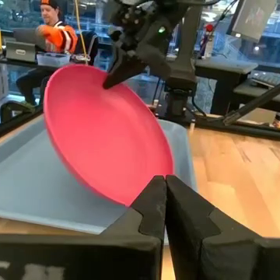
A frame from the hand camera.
The tray at (x=5, y=186) appears at a camera distance of 38.2 centimeters.
In the camera picture, the vertical way to aim at the tray at (x=5, y=186) is down.
